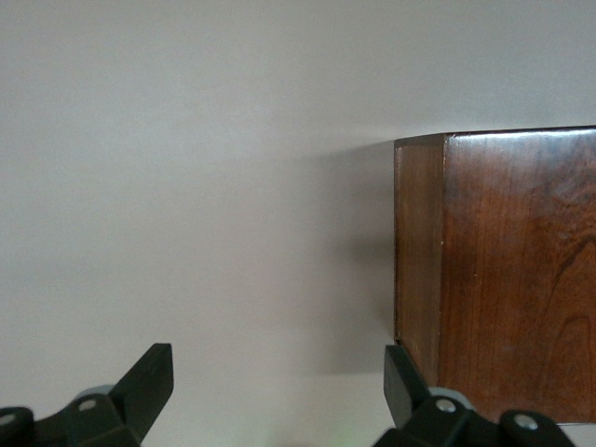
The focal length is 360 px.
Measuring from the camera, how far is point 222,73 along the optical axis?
555mm

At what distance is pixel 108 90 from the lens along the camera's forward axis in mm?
562

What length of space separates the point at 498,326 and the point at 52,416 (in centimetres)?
42.2

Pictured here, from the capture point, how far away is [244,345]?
0.644 m

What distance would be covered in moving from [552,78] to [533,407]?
47.1cm

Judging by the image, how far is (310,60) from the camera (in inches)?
21.60

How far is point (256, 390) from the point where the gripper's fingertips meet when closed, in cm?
55.6

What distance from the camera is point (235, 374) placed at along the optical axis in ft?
2.150

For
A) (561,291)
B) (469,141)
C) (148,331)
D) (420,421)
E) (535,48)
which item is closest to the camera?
(420,421)

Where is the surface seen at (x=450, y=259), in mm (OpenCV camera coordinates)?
(161, 34, 387)

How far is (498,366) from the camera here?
0.411 m

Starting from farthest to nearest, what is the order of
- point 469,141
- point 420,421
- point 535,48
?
point 535,48
point 469,141
point 420,421

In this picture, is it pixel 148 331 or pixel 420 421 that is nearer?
pixel 420 421

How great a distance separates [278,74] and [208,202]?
0.758ft

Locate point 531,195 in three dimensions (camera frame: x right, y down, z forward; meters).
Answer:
(0.240, -0.034, 0.373)

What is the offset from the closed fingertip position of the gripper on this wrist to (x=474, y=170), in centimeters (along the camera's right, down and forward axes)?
(18.9, -12.0, 20.5)

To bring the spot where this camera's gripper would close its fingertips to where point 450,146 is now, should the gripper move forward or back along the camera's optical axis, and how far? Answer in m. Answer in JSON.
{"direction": "forward", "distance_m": 0.201}

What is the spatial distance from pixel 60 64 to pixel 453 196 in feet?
1.982

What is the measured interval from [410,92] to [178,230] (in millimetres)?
434

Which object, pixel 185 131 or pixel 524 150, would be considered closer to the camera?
pixel 524 150

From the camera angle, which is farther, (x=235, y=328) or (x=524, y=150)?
(x=235, y=328)

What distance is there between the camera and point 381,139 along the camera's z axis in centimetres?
57.0

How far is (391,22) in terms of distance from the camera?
1.759 ft

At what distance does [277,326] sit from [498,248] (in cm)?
38.8

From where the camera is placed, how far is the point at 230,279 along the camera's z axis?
62.0 centimetres

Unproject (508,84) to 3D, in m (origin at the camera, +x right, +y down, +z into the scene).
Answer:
(0.320, -0.220, 0.550)

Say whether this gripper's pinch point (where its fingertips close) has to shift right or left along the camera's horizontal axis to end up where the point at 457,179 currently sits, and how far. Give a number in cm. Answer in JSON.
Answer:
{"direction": "right", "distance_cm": 17.2}
